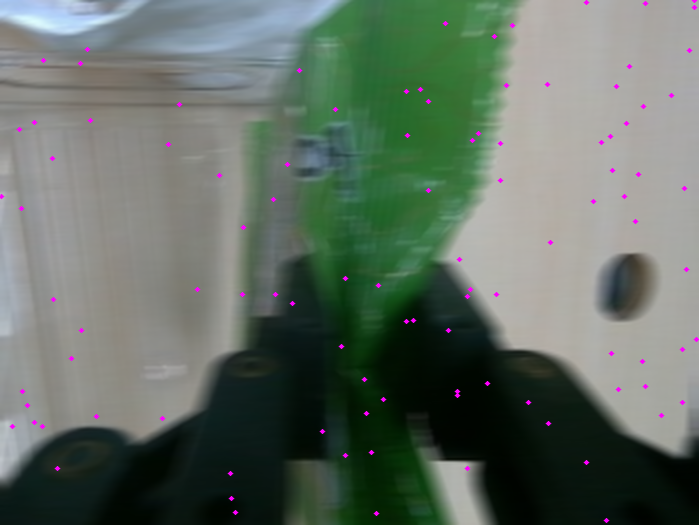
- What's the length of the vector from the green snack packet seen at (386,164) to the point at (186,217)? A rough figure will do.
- 170 millimetres
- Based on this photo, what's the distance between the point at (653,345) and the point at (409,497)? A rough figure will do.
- 367 millimetres
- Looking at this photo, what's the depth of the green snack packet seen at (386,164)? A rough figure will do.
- 80 millimetres
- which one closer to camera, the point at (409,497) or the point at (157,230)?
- the point at (409,497)
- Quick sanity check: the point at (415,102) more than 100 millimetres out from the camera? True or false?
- false
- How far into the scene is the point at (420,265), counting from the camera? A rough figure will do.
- 84 millimetres
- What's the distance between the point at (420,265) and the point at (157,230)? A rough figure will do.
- 173 millimetres
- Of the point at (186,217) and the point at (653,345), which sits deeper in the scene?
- the point at (653,345)
